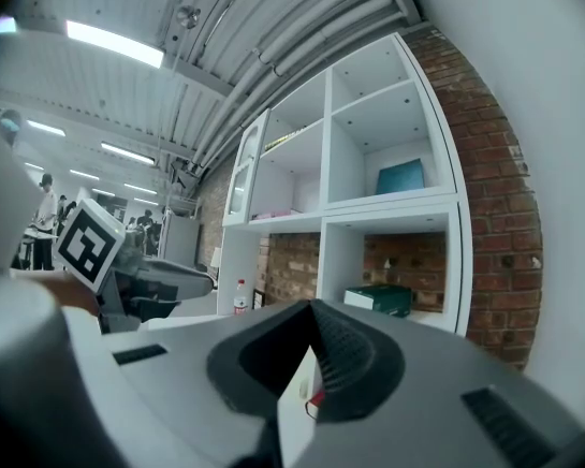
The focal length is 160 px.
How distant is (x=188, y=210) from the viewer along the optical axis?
11.149ft

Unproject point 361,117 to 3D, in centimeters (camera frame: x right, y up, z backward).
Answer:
(20.4, 35.2, -39.2)

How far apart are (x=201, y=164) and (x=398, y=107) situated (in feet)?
10.420

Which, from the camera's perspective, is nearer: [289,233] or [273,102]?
[289,233]

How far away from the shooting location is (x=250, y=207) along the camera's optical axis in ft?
2.280

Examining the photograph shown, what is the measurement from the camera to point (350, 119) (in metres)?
0.410

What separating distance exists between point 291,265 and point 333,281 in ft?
1.760

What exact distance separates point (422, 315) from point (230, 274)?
90.5cm

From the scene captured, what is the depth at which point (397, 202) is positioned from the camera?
10.29 inches

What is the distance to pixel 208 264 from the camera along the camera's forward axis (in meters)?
2.105

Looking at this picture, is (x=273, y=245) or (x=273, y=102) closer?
(x=273, y=245)

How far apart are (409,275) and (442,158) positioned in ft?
1.335

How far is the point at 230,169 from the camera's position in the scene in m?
2.077

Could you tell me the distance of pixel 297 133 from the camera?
52.4 cm

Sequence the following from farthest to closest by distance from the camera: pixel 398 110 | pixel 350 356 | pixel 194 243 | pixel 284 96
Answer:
pixel 194 243, pixel 284 96, pixel 398 110, pixel 350 356

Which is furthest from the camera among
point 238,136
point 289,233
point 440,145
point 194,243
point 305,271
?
point 194,243

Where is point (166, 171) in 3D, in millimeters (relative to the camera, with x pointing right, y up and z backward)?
(-3504, 1647, -3724)

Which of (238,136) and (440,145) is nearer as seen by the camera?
(440,145)

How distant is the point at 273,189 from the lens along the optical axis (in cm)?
77.6

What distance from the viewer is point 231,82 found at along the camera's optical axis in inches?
54.27

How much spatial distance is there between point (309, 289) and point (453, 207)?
27.72 inches

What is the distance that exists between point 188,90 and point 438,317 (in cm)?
289.3

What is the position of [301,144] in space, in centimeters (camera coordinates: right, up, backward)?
(3.0, 34.9, -57.6)
